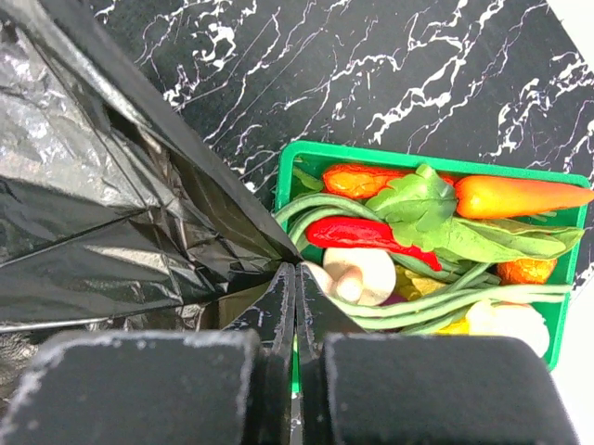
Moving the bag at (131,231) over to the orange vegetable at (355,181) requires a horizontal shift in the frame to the right.
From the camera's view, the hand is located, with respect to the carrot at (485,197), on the left.
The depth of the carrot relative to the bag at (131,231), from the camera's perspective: farther.
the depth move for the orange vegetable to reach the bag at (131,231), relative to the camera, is closer
